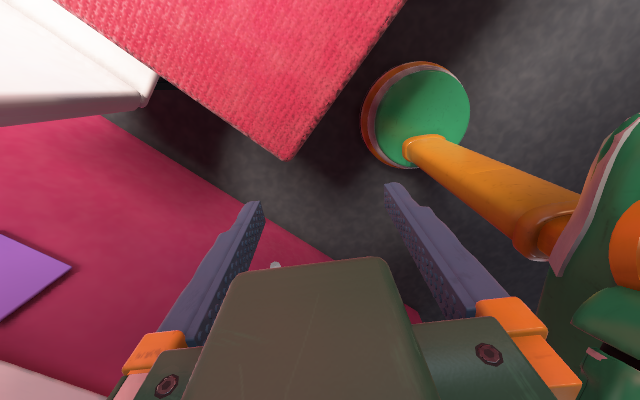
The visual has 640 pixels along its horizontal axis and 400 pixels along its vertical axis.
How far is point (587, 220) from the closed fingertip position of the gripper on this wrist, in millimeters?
260

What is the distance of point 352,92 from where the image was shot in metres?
1.08

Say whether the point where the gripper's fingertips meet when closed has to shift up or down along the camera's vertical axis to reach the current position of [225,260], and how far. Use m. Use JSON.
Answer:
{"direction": "down", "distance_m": 0.024}

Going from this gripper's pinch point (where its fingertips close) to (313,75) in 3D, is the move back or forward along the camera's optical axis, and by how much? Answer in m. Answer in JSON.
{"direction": "forward", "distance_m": 0.216}

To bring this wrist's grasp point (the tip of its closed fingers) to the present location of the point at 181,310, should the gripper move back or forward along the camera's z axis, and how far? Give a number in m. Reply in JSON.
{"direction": "back", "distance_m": 0.082}

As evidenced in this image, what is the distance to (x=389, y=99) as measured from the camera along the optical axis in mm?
902

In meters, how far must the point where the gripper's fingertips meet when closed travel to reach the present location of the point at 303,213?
1.15

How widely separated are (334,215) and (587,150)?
1232 millimetres

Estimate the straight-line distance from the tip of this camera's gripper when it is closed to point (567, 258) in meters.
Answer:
0.27

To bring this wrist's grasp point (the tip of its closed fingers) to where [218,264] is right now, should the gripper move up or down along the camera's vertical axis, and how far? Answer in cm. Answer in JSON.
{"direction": "down", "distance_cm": 2.5}

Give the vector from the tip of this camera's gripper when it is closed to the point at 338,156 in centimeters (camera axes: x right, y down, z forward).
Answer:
(8.5, -20.7, 102.0)

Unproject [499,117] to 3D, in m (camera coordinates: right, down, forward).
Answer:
(0.800, -0.368, 1.123)

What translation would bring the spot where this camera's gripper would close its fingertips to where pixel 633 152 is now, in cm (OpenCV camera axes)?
(24.6, -4.0, 3.1)

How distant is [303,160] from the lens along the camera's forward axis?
3.921 ft

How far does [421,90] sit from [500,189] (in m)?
0.55

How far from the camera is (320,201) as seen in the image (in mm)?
1283

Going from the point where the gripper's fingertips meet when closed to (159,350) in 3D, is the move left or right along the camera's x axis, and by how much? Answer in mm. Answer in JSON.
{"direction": "left", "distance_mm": 47}

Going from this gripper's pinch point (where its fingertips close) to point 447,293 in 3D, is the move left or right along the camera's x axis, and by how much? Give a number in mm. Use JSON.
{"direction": "right", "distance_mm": 40}

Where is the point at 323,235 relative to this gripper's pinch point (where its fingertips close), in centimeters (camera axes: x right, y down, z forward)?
(1.7, 19.0, 119.6)

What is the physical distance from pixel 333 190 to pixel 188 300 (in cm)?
117.7
